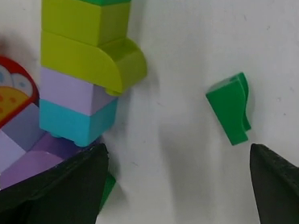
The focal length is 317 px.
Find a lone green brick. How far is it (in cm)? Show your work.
Pixel: (230, 108)
Opposite edges: (222, 80), (248, 130)
Apparent size = √((248 − 222)² + (130 − 80)²) = 56 px
Actual size ≈ 3.0 cm
Depth = focal length × actual size ÷ apparent size = 317 × 3.0 ÷ 56 = 17.0 cm
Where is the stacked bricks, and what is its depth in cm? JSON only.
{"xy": [81, 23], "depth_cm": 14.6}
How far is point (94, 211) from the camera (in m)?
0.132
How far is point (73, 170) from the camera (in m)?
0.110
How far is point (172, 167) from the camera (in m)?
0.201
